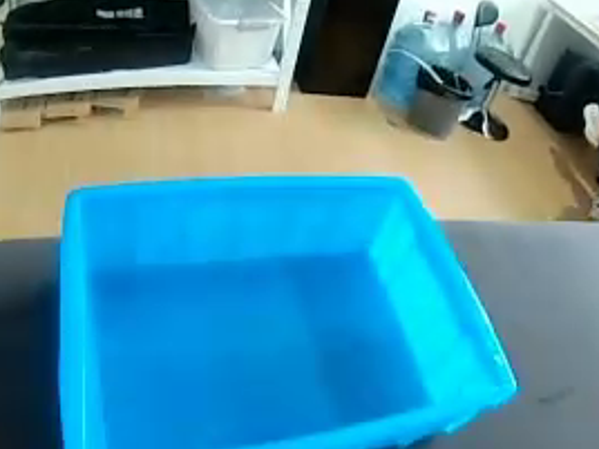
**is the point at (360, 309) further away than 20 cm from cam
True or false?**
true

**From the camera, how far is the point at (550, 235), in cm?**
45.9 cm

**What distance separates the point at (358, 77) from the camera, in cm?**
197.2 cm

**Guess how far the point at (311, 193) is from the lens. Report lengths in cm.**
30.5 cm

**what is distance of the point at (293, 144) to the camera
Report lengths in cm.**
169.0 cm

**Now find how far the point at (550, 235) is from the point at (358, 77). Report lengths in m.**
1.646 m

